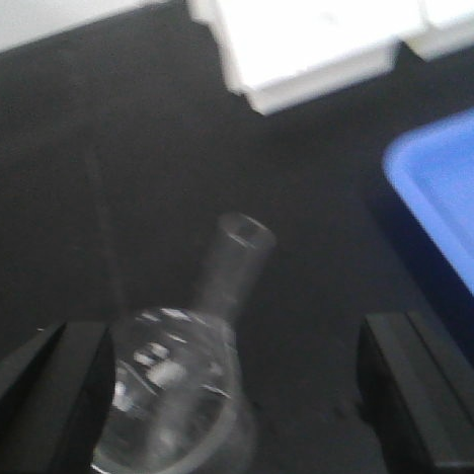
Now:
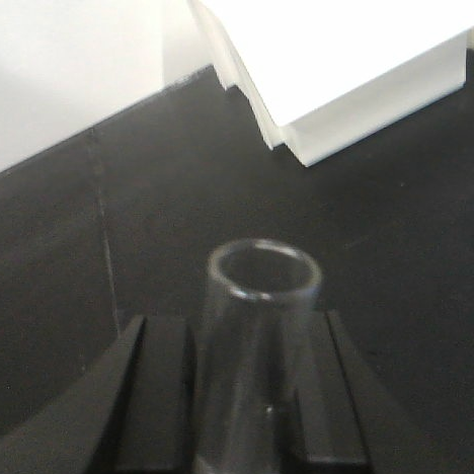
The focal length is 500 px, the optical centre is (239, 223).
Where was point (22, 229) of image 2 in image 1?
[8, 125]
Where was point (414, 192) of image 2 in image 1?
[333, 150]
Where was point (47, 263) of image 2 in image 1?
[38, 161]
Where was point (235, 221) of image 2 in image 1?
[201, 150]
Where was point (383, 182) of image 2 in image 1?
[313, 138]
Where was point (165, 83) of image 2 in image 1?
[138, 0]
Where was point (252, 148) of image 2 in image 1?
[217, 87]
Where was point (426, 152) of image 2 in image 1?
[347, 119]
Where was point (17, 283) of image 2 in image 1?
[12, 174]
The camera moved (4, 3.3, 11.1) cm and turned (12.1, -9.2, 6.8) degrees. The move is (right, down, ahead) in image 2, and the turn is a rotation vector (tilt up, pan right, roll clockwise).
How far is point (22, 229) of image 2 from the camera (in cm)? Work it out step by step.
Same point in image 1: (8, 125)
Lens distortion: small
Without the rotation = (8, 125) rotated by (-12.1, 9.2, -6.8) degrees = (99, 256)
Shift in x = 99 - 22 = 77 px
Pixels from centre = 99 - 239 = -140 px
Depth = (focal length * move right - pixels from centre * move ahead) / shift = (500 * 4 - (-140) * 11.1) / 77 = (2000 - (-1554)) / 77 = 3554 / 77 = 46.2 cm
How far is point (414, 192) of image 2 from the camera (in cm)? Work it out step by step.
Same point in image 1: (333, 150)
Lens distortion: small
Without the rotation = (333, 150) rotated by (-12.1, 9.2, -6.8) degrees = (415, 239)
Shift in y = 239 - 192 = 47 px
Pixels from centre = 239 - 223 = 16 px
Depth = (focal length * move down - pixels from centre * move ahead) / shift = (500 * 3.3 - 16 * 11.1) / 47 = (1650 - 177.6) / 47 = 1472.4 / 47 = 31.3 cm
